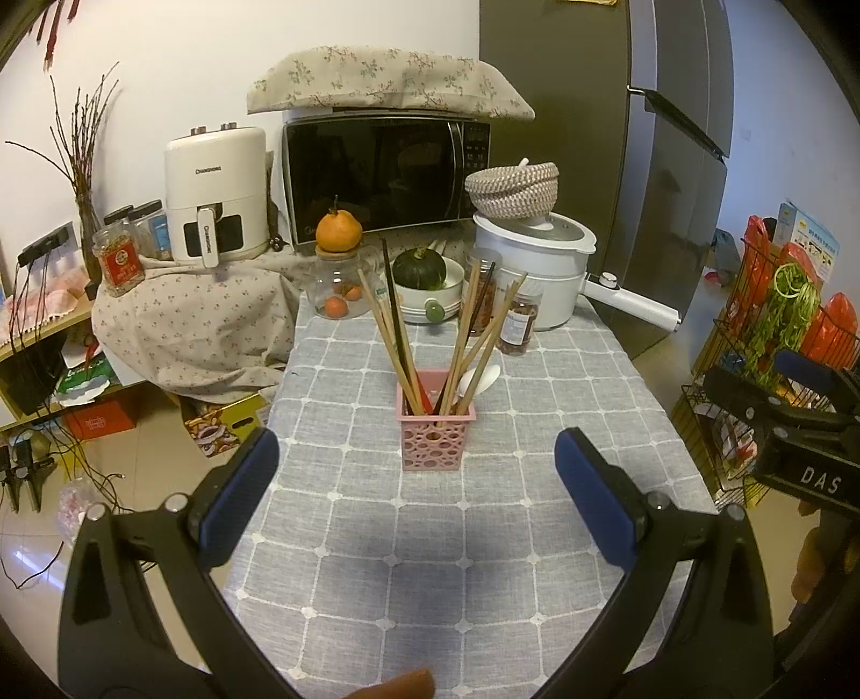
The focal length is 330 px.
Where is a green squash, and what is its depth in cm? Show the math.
Position in the image: (419, 268)
Edge pixels: (392, 269), (446, 269)
Apparent size = 446 - 392 = 54 px
True size ~ 9.9 cm
Distance = focal length * true size / apparent size = 330 * 9.9 / 54 = 60.5 cm
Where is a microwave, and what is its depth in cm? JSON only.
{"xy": [395, 168], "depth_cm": 59.9}
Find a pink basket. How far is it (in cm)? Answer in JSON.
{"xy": [431, 440], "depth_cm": 33.0}
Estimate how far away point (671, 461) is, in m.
0.340
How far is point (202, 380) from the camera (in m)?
0.618
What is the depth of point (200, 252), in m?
0.553
